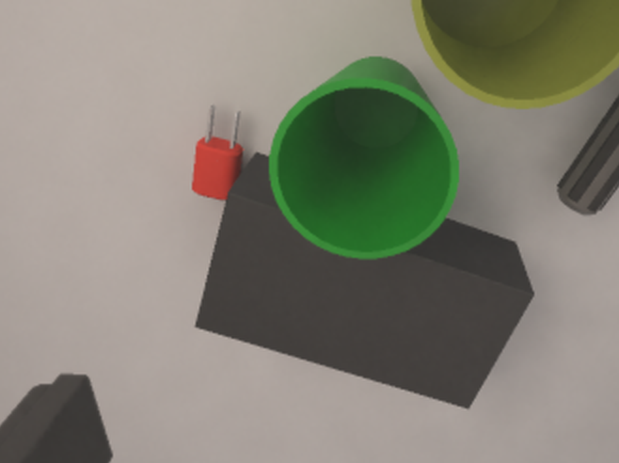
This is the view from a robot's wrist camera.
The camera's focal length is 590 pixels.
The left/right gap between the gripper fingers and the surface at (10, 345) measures 0.25 m to the left.
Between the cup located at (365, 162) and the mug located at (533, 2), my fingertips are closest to the cup.
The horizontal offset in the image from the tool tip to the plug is 0.09 m to the left.
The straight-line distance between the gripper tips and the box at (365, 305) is 0.18 m.
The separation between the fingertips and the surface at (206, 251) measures 0.26 m.
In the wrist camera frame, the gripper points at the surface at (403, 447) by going down.
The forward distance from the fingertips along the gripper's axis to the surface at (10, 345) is 0.21 m.
